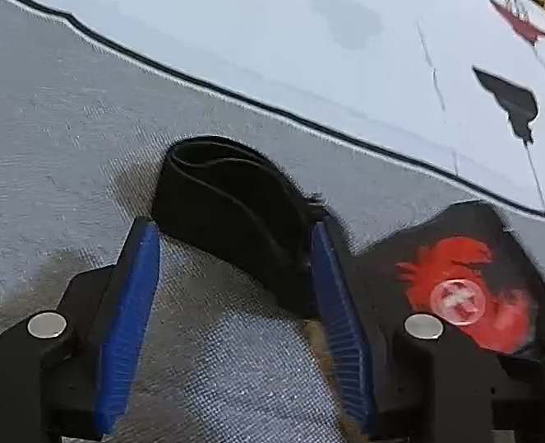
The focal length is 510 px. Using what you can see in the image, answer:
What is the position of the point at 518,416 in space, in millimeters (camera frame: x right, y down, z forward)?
(42, 36, 76)

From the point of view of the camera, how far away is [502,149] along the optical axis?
0.265 meters

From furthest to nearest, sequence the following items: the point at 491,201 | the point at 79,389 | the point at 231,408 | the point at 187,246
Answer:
the point at 491,201 → the point at 187,246 → the point at 231,408 → the point at 79,389

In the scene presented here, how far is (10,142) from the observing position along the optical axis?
0.478 ft

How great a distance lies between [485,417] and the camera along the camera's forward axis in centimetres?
6.7

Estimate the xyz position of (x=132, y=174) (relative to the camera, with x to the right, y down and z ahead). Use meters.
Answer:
(-0.046, -0.015, 0.161)

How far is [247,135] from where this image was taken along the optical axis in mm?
193

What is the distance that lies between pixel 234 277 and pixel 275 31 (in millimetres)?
143

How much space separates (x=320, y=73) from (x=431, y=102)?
0.232 ft

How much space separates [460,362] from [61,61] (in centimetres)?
16.8

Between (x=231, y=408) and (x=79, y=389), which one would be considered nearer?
(x=79, y=389)

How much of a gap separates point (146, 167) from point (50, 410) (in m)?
0.108

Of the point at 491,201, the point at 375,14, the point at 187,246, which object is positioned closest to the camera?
the point at 187,246

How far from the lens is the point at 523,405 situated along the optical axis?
7.5 centimetres

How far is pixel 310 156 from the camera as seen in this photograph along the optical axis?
0.660ft

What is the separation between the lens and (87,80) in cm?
17.4

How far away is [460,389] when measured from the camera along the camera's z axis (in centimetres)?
7.2

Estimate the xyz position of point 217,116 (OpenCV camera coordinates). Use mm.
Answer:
(-21, -41, 193)

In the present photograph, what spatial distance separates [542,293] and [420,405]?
0.351 ft

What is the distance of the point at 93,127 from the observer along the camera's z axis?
16.4 centimetres

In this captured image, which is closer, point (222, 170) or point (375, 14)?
point (222, 170)

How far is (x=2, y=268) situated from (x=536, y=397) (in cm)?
12.8

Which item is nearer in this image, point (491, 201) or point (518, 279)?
point (518, 279)
